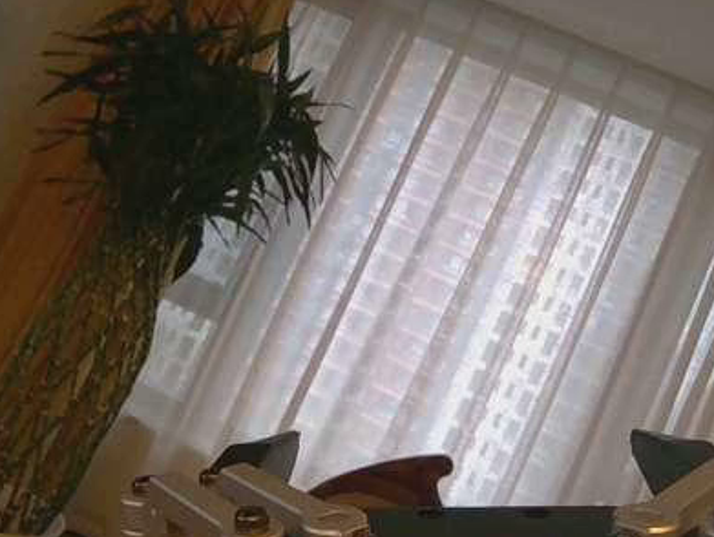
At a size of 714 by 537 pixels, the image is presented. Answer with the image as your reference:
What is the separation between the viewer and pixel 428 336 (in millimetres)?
2476

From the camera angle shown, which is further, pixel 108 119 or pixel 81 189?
pixel 81 189

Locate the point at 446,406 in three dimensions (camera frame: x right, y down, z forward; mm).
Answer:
(308, 471, 2434)

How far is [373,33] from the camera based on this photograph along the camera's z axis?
2678 mm

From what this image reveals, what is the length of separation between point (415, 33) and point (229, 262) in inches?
42.34

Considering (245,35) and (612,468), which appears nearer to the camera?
(245,35)

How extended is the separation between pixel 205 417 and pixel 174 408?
0.118 meters

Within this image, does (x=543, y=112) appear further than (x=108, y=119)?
Yes

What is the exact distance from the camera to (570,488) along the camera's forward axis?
2.324m

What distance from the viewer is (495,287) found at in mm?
2465

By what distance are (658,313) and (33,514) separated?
194.7cm

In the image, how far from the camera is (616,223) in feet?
7.986

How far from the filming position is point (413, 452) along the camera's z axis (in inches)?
95.10

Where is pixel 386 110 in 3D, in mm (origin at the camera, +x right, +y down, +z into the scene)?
(111, -573, 2621)

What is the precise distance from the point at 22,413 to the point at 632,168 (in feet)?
6.588

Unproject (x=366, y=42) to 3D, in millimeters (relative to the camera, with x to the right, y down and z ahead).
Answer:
(39, -833, 2679)

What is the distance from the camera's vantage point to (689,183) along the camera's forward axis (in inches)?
95.18

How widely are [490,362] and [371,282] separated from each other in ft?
1.634

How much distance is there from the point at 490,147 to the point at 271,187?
0.794 metres

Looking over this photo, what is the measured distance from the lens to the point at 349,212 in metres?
2.586

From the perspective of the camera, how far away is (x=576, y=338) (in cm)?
239.9
